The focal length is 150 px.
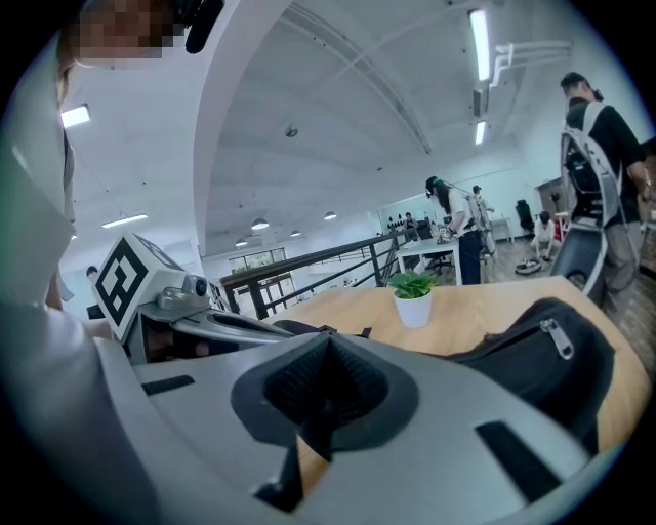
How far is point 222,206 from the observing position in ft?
15.130

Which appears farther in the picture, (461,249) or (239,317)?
(461,249)

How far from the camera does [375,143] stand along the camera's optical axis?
12.080ft

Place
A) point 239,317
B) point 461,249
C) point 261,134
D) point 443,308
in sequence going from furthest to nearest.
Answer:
1. point 261,134
2. point 461,249
3. point 443,308
4. point 239,317

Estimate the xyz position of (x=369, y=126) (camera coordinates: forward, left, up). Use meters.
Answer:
(2.990, -0.959, 3.184)

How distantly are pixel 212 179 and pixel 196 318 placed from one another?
504.1 centimetres

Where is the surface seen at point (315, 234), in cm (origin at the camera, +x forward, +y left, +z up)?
(640.4, 60.5, 103.3)

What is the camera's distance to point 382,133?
3.300m

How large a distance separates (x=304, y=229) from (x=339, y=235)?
151.6cm

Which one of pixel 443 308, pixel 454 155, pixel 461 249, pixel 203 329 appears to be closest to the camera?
pixel 203 329

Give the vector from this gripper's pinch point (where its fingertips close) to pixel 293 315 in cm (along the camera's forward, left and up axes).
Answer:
(62.6, 17.2, -22.7)

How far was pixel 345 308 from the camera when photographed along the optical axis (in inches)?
25.90

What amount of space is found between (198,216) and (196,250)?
2684 mm

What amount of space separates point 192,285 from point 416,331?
1.544ft

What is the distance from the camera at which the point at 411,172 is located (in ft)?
16.129

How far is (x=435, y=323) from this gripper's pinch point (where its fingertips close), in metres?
0.414

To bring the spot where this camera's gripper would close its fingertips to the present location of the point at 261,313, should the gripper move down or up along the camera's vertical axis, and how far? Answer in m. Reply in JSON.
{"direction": "down", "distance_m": 0.277}

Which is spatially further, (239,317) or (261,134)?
(261,134)

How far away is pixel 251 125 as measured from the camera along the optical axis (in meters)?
2.281

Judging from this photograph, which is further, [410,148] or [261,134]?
[410,148]

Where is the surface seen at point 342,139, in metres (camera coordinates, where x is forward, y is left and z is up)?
(3.405, -0.341, 3.067)

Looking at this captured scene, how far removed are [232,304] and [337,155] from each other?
15.492ft

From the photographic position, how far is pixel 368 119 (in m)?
2.740

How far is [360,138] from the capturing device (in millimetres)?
3443

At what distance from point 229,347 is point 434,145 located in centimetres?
624.1

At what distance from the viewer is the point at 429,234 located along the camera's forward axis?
3.004 m

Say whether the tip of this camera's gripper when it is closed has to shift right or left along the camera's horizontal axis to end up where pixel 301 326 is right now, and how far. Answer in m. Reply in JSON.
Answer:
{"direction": "left", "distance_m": 0.046}
